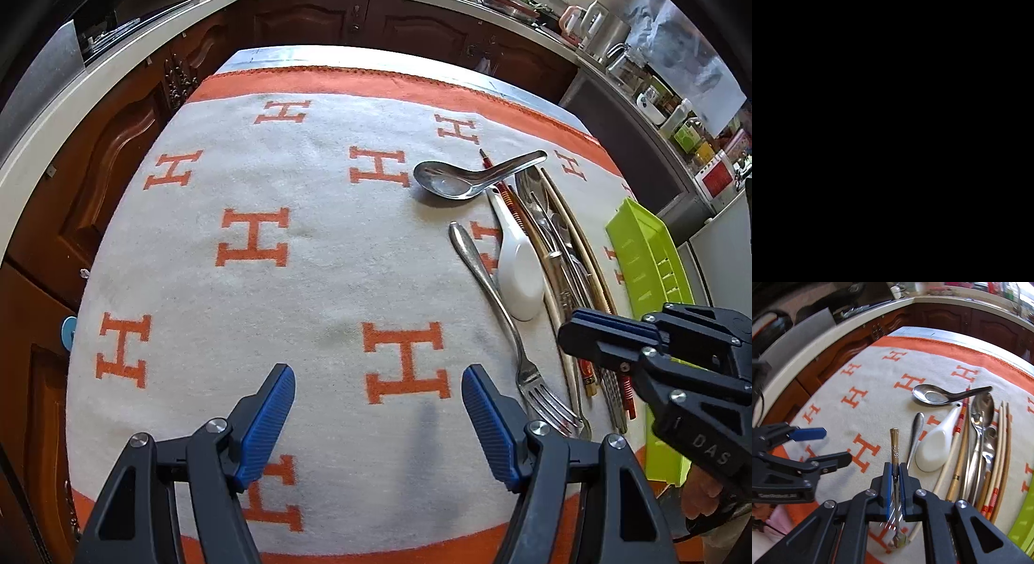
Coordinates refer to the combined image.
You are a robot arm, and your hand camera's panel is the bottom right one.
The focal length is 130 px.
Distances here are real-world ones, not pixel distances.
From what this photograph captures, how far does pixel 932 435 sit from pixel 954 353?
237mm

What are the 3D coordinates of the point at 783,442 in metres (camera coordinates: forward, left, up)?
(0.134, 0.147, -0.023)

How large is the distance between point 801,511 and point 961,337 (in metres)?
0.590

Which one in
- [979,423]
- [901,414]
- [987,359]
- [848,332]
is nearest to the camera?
[979,423]

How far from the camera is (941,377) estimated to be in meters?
0.230

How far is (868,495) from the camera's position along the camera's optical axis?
0.073 meters

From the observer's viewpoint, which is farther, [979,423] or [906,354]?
[906,354]

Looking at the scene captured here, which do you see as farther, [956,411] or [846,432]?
[846,432]

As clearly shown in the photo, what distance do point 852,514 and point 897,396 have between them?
19.7cm

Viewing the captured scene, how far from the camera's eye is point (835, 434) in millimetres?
213

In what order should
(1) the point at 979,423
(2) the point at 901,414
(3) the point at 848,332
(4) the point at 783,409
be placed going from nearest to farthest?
(1) the point at 979,423 → (2) the point at 901,414 → (4) the point at 783,409 → (3) the point at 848,332

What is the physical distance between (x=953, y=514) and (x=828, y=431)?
0.228m

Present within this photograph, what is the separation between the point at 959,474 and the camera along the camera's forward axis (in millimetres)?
135

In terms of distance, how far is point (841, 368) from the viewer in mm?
335

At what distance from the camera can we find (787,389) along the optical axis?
29.6 cm

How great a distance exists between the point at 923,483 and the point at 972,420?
111mm

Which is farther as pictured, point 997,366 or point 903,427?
point 997,366

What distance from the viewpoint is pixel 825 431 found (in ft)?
0.618

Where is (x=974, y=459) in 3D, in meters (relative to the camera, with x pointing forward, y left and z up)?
(0.140, -0.103, -0.045)

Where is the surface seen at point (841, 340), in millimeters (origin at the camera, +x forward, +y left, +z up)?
(380, 180, 293)

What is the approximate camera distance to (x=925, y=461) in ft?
0.499

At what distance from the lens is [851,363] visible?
0.336 metres

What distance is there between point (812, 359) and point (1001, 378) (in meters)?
0.499
